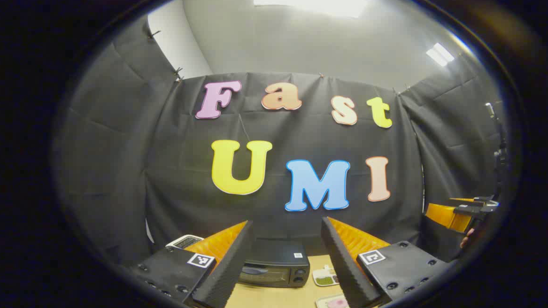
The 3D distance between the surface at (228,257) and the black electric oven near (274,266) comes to 0.472 meters.
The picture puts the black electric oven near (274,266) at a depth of 0.383 meters.
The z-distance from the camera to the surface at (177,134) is 0.870 meters.
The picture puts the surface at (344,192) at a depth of 0.761 meters.
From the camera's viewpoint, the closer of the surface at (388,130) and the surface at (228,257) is the surface at (228,257).
